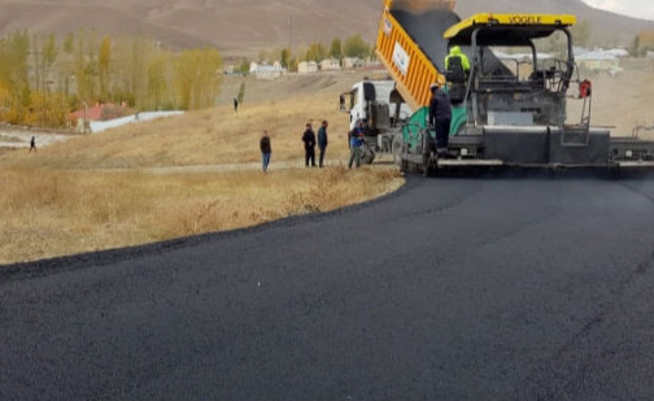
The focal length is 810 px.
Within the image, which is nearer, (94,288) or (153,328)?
(153,328)

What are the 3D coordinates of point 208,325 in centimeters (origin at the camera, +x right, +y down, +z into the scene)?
(-89, 93, 609)

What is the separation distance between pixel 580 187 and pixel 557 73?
3236mm

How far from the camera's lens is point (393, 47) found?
67.5 ft

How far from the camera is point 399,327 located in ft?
19.7

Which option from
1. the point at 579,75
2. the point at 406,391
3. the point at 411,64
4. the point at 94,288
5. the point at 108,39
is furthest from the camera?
the point at 108,39

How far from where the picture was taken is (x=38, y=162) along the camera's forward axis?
152ft

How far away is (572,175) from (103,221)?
28.2ft

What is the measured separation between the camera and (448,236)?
933 centimetres

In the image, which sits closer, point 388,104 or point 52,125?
point 388,104

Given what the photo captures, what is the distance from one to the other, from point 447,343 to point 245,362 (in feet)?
4.60

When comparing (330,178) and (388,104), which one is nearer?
(330,178)

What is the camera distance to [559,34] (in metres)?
16.3

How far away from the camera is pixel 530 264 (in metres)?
7.99

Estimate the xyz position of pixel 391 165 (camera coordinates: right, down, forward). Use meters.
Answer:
(1.83, -1.00, 23.12)

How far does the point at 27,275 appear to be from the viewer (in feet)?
25.3

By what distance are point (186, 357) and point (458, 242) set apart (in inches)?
171

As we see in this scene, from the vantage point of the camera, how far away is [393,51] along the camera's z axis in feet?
67.7

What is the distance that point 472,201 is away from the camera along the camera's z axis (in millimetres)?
12060

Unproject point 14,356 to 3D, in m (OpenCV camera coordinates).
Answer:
(-2.12, 1.06, 5.56)

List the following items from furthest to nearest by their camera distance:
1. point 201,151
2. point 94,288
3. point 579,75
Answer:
point 201,151, point 579,75, point 94,288

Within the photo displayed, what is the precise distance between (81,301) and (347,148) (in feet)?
96.5

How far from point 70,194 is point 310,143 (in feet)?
31.6
